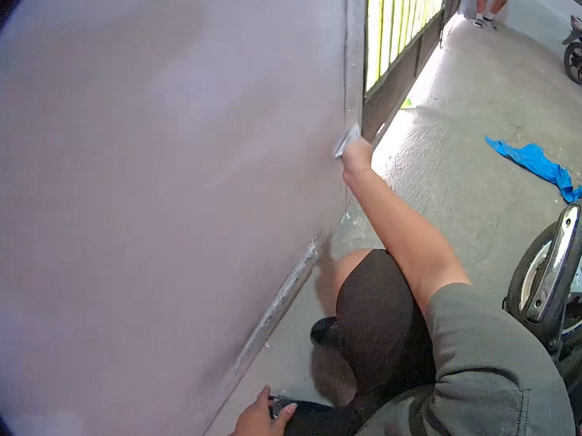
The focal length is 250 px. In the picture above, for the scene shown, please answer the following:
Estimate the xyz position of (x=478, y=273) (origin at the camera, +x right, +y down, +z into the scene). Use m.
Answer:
(0.669, 0.202, 0.694)

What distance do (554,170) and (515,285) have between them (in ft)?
2.508

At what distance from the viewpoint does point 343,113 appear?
0.471 metres

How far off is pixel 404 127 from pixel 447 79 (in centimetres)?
62.3

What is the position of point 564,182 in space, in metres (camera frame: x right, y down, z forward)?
(1.365, -0.200, 0.664)

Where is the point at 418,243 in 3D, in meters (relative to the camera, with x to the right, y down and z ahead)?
(0.190, 0.039, 0.339)

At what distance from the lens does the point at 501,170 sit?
809 millimetres

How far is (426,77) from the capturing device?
3.602ft

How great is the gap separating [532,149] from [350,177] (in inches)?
49.31

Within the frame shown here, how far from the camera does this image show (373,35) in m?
0.437

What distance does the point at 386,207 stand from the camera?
0.391m

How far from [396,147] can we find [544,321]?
86.9 cm

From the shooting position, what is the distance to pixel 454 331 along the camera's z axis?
0.192m

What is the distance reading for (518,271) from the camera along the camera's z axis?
1.985ft

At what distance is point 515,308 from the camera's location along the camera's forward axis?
21.37 inches

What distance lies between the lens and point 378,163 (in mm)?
939
